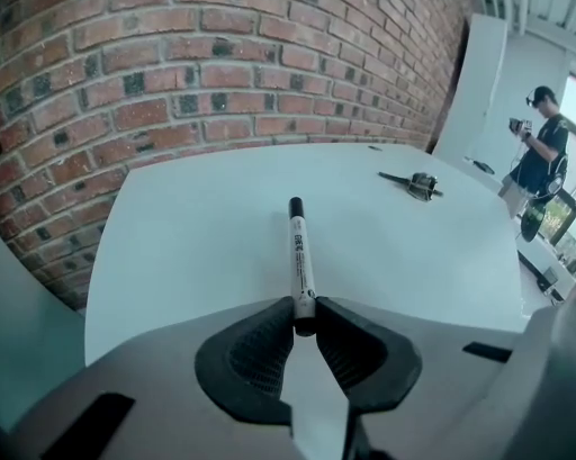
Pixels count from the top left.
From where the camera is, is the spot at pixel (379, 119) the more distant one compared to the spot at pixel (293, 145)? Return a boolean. true
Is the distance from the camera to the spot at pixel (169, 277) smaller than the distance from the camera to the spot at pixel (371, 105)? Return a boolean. true
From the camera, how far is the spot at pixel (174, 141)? Relative to the camera, the spot at pixel (174, 141) sits at a depth of 0.301 meters.
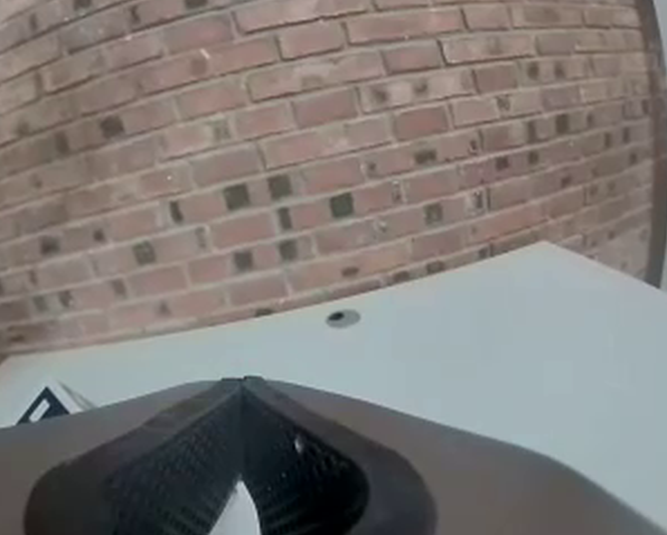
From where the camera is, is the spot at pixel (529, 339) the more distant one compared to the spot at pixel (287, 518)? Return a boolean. true
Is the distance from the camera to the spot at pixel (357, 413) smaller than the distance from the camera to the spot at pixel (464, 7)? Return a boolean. true
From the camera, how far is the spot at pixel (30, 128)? Relative to the camera, the spot at pixel (30, 128) sits at a depth of 0.404 meters.
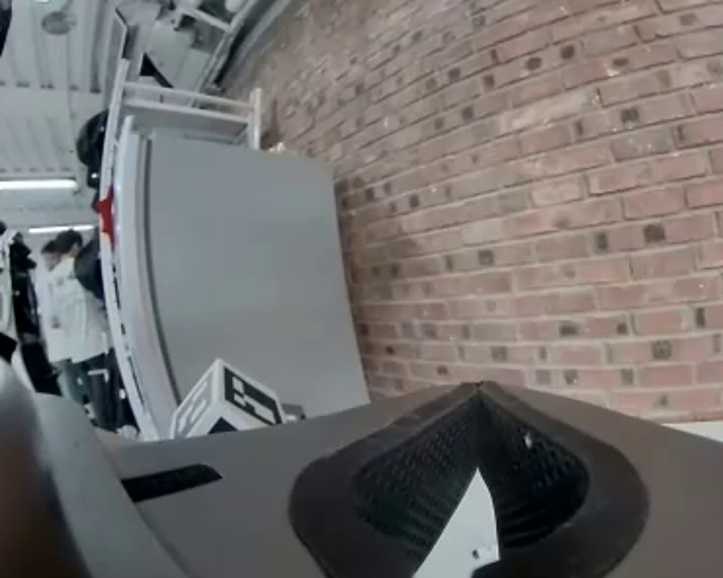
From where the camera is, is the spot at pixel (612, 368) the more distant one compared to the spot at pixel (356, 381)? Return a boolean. false
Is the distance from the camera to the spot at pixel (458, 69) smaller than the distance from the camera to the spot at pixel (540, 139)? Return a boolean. false
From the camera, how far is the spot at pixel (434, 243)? Relative to the camera, the spot at pixel (434, 243) sits at a depth of 0.721 meters.
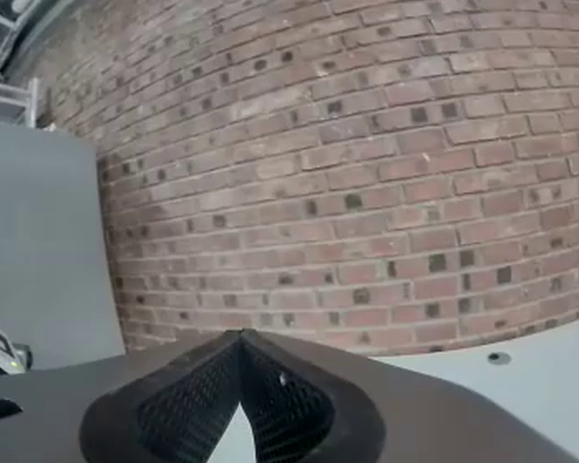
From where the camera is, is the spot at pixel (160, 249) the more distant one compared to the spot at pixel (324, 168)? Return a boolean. true
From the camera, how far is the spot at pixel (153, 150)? Relative to the camera, the spot at pixel (153, 150) sits at a depth of 0.704 meters.
